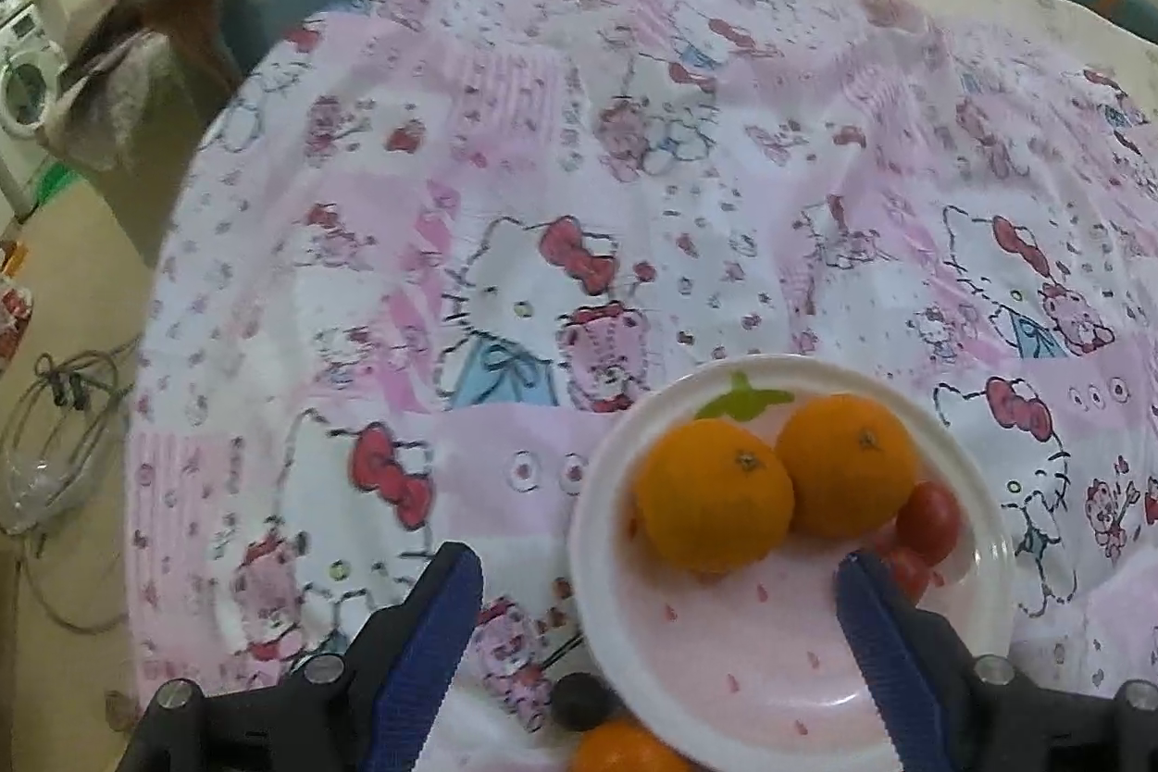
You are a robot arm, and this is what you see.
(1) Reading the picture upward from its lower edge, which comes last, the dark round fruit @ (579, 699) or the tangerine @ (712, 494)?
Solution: the tangerine
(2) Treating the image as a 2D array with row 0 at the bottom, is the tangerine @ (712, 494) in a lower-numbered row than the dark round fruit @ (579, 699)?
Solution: no
